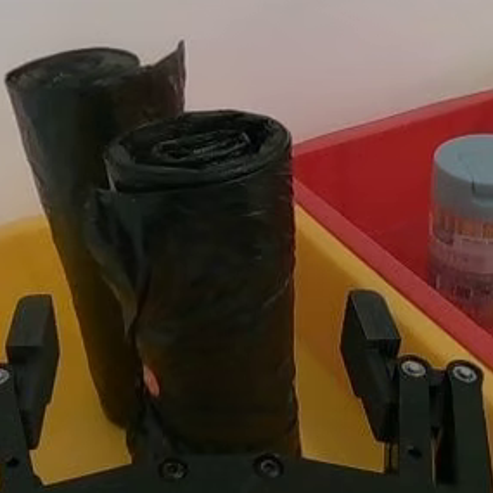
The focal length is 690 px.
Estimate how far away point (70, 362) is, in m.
0.34
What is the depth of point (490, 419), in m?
0.21
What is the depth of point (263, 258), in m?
0.17
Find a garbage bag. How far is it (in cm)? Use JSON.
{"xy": [194, 224], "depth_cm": 16.3}
